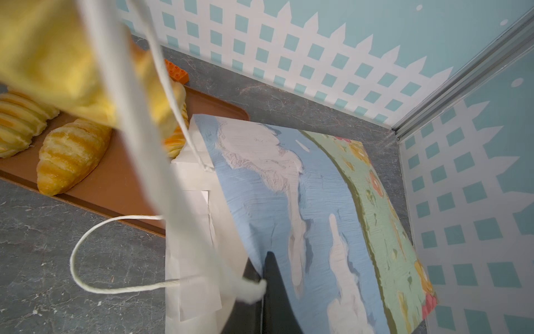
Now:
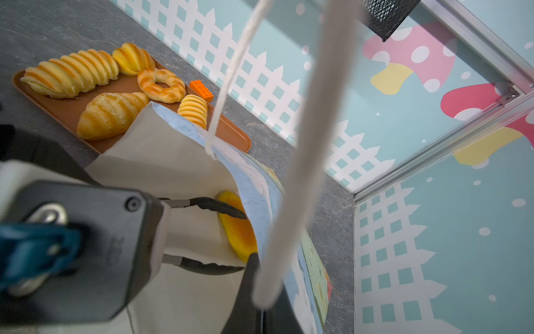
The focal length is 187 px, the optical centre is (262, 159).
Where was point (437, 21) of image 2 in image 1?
out of view
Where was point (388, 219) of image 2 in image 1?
[449, 154]
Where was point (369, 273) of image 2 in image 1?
[431, 225]
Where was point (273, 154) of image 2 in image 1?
[281, 119]
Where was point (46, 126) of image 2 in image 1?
[12, 193]
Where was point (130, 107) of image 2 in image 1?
[85, 137]
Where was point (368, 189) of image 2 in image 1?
[415, 119]
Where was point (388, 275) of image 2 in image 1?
[460, 228]
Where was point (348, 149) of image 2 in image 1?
[379, 75]
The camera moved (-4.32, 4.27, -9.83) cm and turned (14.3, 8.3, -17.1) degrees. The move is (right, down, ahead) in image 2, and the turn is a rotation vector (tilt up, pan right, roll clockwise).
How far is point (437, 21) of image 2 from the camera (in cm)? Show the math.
Same point in image 1: out of view, so can't triangulate
Estimated depth ≈ 38.2 cm
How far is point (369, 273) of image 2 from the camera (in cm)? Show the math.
Same point in image 1: (431, 225)
Lens distortion: small, but non-square pixels can throw off triangulation
Estimated depth ≈ 46.9 cm
